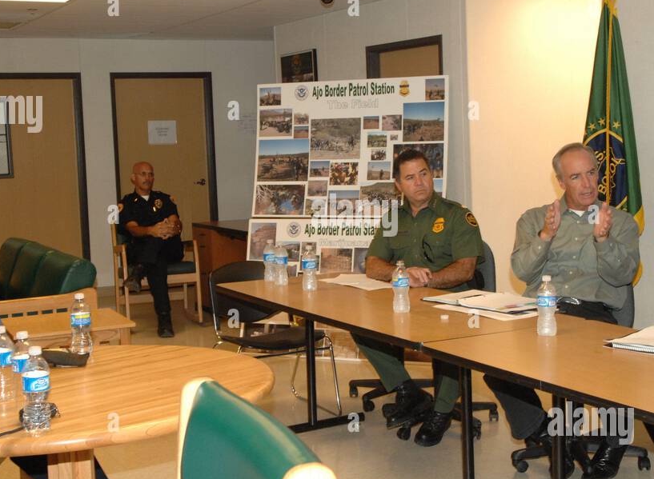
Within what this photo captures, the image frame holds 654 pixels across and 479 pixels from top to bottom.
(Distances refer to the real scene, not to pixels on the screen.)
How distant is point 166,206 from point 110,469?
14.4ft

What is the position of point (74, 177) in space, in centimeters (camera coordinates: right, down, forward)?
(-265, -66, 1005)

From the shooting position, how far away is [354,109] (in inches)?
278

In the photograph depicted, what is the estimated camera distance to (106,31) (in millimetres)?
9277

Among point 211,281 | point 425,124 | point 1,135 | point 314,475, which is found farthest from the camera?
point 1,135

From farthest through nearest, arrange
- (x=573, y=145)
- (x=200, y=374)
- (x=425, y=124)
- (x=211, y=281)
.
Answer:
(x=425, y=124) > (x=211, y=281) > (x=573, y=145) > (x=200, y=374)

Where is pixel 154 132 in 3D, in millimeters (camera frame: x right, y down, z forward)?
(-1871, -1167, 10359)

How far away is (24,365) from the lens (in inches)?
109

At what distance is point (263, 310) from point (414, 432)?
1029 millimetres

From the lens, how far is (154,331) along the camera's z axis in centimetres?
793

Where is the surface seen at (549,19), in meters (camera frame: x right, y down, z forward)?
(1.66, -1.64, 7.01)

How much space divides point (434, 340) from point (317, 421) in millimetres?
1821

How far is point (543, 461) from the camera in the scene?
438cm

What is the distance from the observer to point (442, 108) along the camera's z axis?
6731 millimetres

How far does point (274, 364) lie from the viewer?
671 centimetres

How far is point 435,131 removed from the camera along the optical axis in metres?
6.77

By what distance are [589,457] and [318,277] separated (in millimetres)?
2171

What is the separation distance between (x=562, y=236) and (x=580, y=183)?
0.86 feet

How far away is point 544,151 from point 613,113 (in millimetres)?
1593

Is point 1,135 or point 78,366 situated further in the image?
point 1,135

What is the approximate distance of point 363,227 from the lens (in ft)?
22.3

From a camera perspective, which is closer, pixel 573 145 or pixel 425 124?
pixel 573 145

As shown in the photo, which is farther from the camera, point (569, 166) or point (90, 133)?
point (90, 133)
